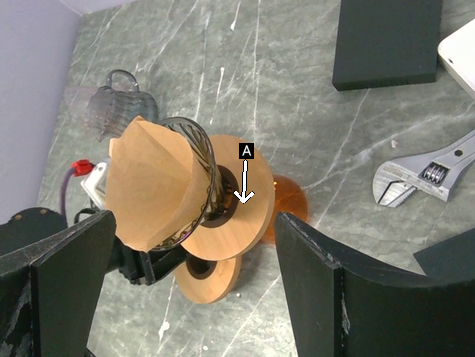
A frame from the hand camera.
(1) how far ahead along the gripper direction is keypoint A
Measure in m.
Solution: 0.088 metres
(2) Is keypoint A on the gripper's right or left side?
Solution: right
